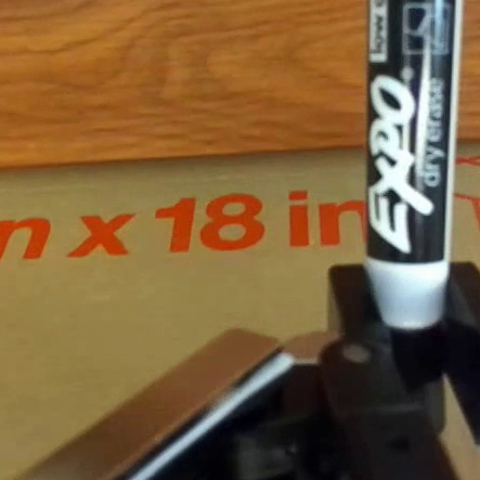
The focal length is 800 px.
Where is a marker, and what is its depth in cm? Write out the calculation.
Pixel: (415, 91)
Endpoints: (369, 83), (459, 84)
Apparent span = √((459 − 369)² + (84 − 83)²) = 90 px
Actual span ≈ 1.6 cm
Depth = focal length × actual span ÷ apparent span = 800 × 1.6 ÷ 90 = 14.2 cm
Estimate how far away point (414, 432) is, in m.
0.10
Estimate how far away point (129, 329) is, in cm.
25.2
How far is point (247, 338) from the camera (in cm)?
13.2
